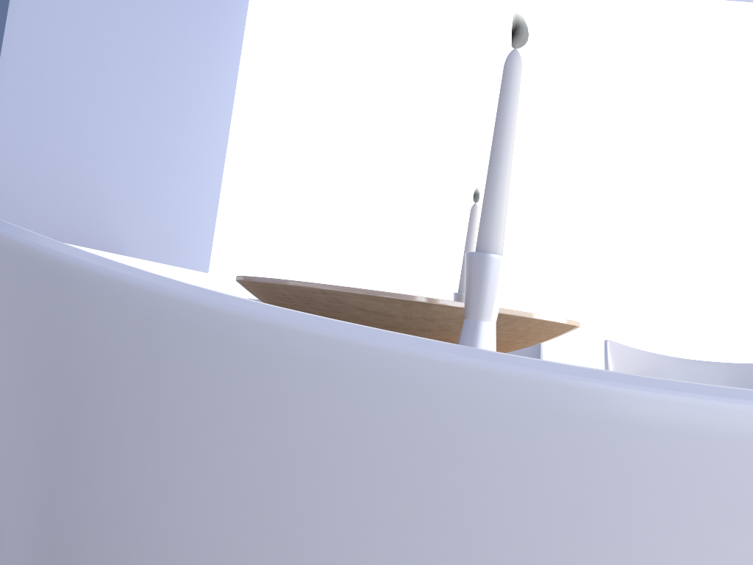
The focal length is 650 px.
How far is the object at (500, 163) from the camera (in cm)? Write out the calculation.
Edge pixels: (513, 19), (481, 349)
Real size ≈ 29.5 cm
Apparent size = sqrt((513 - 481)^2 + (349 - 19)^2) = 332 px
Depth = focal length * real size / apparent size = 650 * 29.5 / 332 = 57.8 cm
